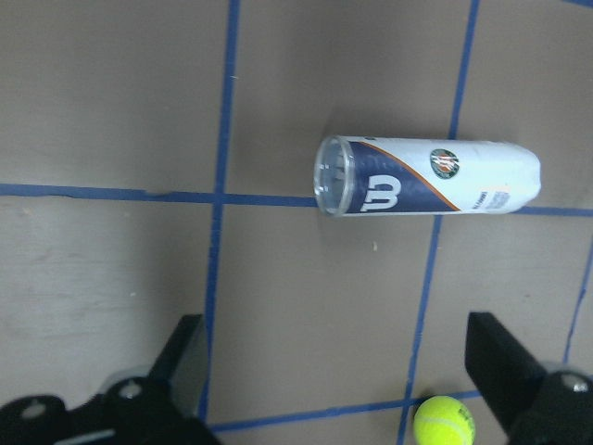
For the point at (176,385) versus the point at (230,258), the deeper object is the point at (230,258).
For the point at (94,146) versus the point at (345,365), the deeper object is the point at (345,365).
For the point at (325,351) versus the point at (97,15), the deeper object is the point at (325,351).
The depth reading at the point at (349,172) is 36 cm.
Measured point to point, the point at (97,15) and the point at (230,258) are 24 cm apart.
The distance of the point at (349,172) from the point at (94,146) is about 22 cm.
